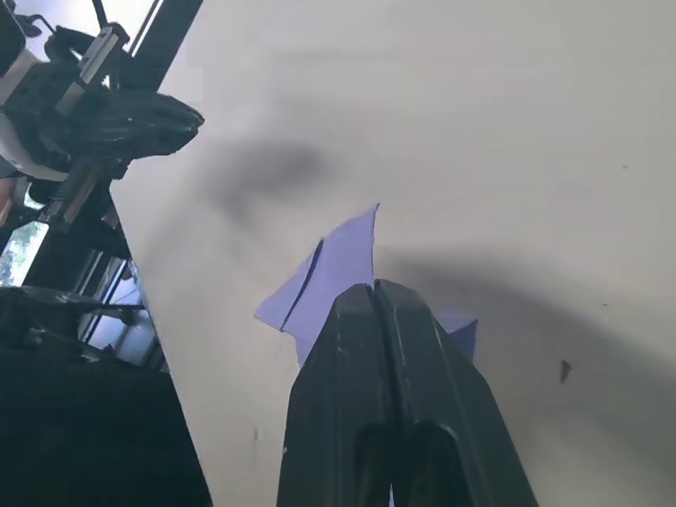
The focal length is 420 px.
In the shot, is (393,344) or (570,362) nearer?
(393,344)

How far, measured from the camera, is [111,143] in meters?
0.206

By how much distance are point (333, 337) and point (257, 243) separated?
0.682 ft

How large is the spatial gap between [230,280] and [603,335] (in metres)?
0.217

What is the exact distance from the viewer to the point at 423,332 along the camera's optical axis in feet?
0.236

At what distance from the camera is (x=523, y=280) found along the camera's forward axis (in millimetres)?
145

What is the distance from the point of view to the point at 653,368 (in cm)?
11.3

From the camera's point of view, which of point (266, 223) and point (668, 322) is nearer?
point (668, 322)

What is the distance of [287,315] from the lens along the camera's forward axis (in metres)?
0.157

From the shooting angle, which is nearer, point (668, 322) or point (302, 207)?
point (668, 322)

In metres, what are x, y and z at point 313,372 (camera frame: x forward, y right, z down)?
(0.066, -0.004, 0.019)

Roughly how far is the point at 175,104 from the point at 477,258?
155 mm

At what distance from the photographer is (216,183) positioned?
34.3 cm

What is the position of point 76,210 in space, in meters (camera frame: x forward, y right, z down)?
(0.225, -0.144, -0.022)

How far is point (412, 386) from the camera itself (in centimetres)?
6.3

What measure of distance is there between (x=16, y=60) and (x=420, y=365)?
0.807 feet

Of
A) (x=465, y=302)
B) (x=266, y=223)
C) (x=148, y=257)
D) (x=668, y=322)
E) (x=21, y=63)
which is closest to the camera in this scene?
(x=668, y=322)

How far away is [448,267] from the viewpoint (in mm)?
166

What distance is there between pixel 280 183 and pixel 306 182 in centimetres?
2.8

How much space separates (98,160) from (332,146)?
131mm

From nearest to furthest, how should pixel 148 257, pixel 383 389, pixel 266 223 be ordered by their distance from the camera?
pixel 383 389, pixel 266 223, pixel 148 257

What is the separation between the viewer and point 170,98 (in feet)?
0.646

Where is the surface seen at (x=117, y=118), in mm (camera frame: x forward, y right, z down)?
(198, -106, -64)
